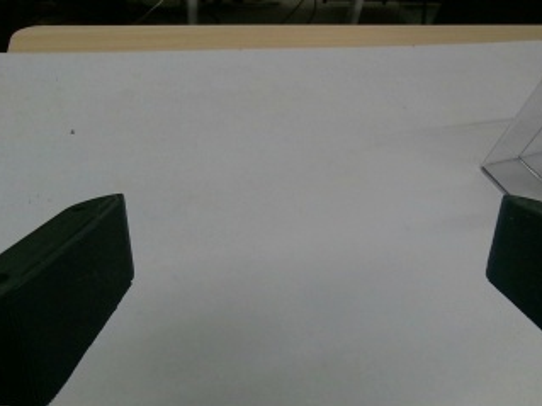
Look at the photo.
farther item, the spot at pixel 328,291 vs the spot at pixel 478,124 ... the spot at pixel 478,124
est. distance the spot at pixel 478,124 to the spot at pixel 65,124 ... 33.2 cm
range to the spot at pixel 313,186 ... 24.5 cm
the spot at pixel 65,124 camera range ... 25.2 cm
depth at the spot at pixel 34,56 ... 29.9 cm
distance from the spot at pixel 524,94 to the spot at pixel 313,186 ... 28.5 cm
measured depth of the spot at pixel 233,209 ... 22.2 cm
